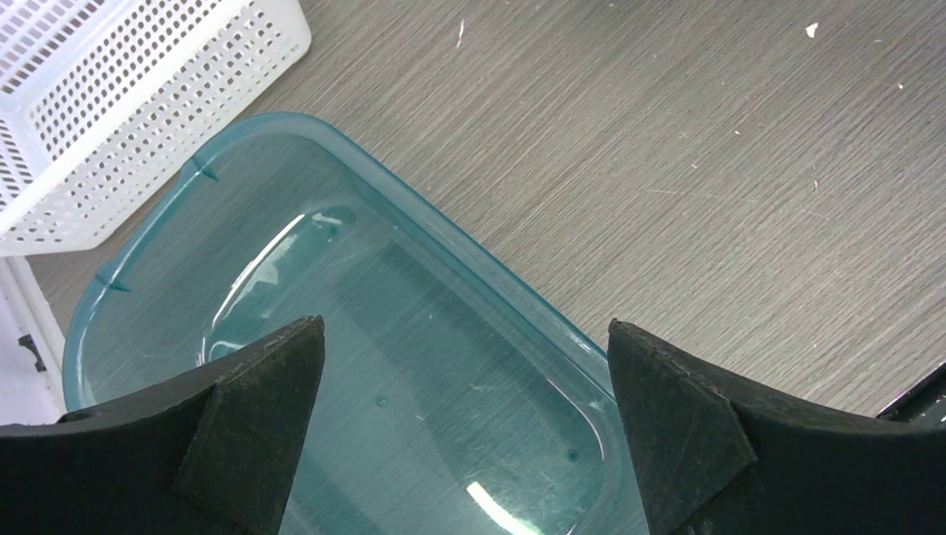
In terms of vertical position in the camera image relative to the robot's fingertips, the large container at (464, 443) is further down.
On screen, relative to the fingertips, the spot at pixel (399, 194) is higher.
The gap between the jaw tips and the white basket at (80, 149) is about 312 mm.
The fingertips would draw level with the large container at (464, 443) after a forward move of 36 mm.
